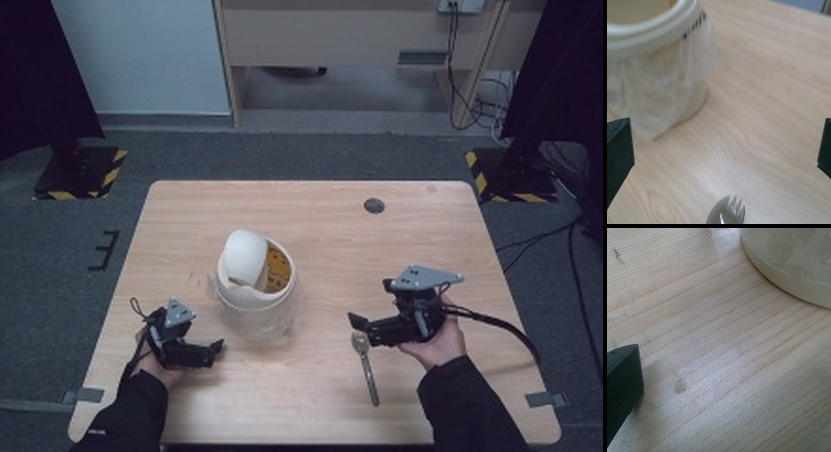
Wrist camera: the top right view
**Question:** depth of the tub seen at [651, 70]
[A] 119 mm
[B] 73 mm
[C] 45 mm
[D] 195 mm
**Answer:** [D]

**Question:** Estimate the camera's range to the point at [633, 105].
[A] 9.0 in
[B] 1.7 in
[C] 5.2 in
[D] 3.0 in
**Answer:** [A]

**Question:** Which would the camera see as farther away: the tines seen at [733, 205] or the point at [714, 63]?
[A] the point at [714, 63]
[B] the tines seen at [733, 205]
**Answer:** [A]

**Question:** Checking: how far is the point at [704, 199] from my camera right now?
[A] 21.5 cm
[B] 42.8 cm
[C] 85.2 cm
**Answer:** [A]

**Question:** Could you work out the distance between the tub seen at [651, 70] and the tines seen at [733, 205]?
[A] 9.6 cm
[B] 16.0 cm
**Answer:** [B]

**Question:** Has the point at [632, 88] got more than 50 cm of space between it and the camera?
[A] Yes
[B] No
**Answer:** [B]

